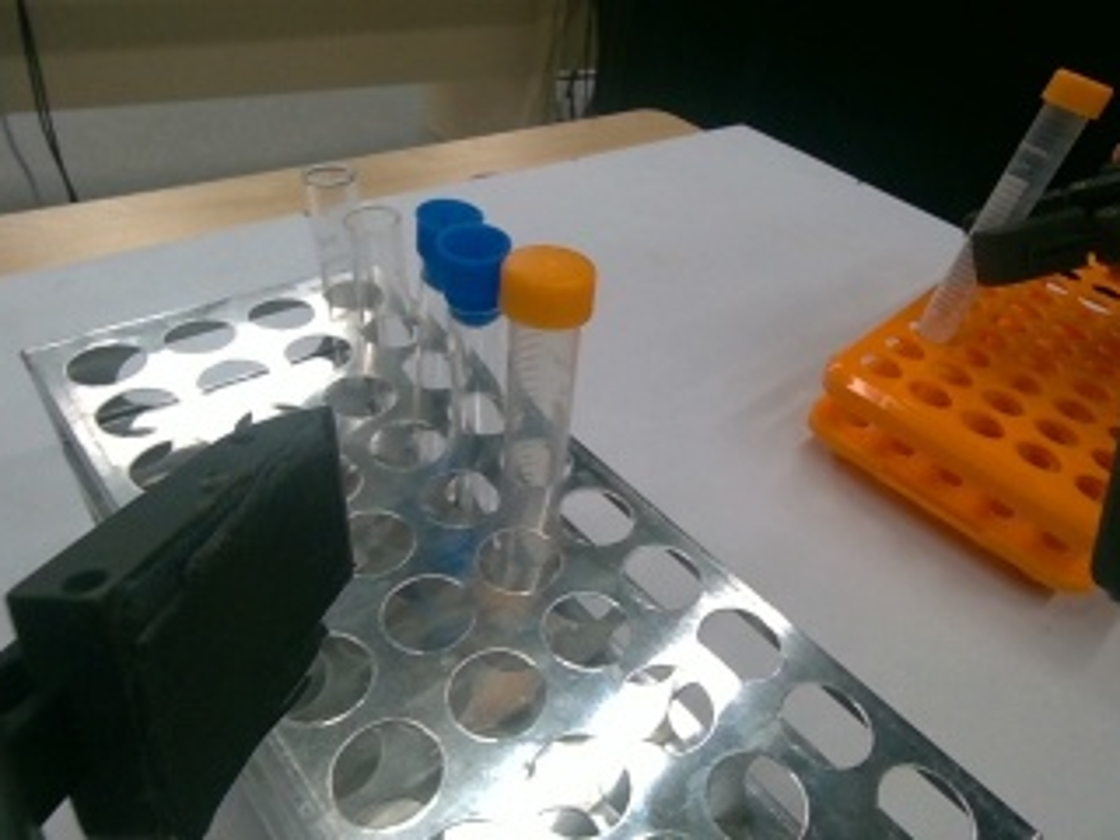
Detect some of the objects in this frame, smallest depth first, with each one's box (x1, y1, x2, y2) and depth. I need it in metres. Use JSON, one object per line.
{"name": "metal test tube rack", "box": [21, 280, 1040, 840], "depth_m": 0.152}
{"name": "clear glass test tube", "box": [500, 245, 595, 539], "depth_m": 0.161}
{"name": "clear glass test tube", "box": [301, 161, 360, 308], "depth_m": 0.217}
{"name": "clear glass test tube", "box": [346, 203, 416, 350], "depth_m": 0.225}

